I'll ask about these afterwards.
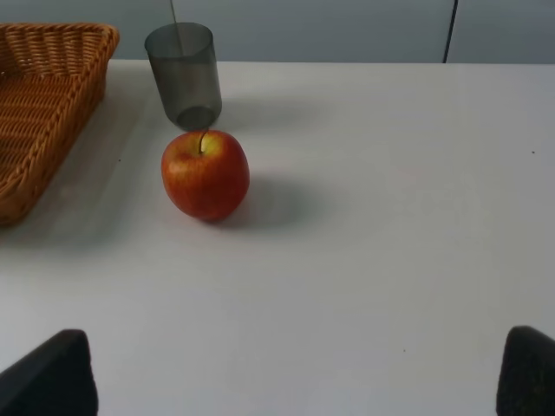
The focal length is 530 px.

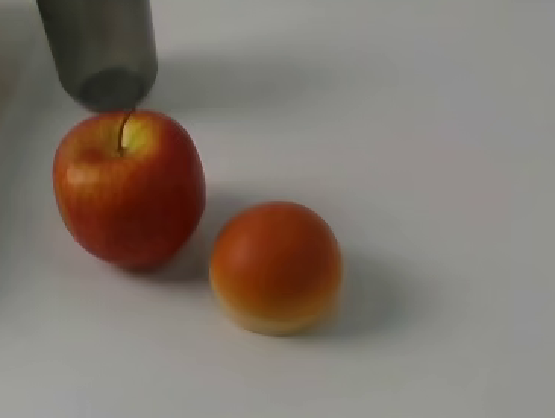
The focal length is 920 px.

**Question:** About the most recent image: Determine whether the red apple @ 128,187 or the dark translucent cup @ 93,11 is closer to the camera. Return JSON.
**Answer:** {"estimate": "red apple"}

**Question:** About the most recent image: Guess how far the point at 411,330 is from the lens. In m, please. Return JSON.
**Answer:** {"estimate_m": 0.465}

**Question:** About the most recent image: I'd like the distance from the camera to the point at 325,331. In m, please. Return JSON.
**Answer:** {"estimate_m": 0.465}

